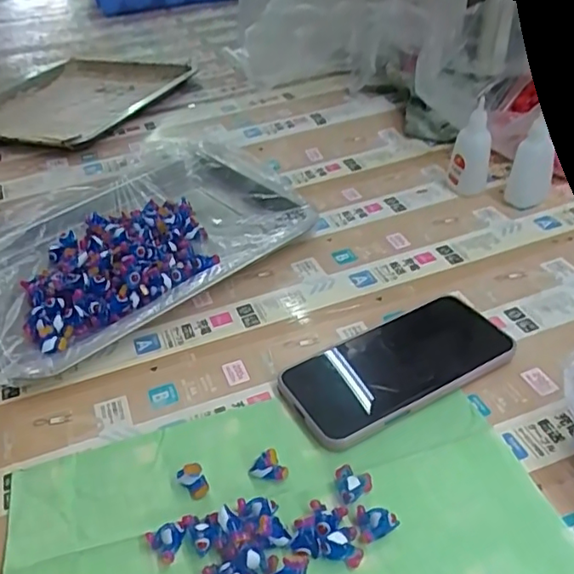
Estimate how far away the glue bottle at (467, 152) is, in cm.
57.1
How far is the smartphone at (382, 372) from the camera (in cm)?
41.0
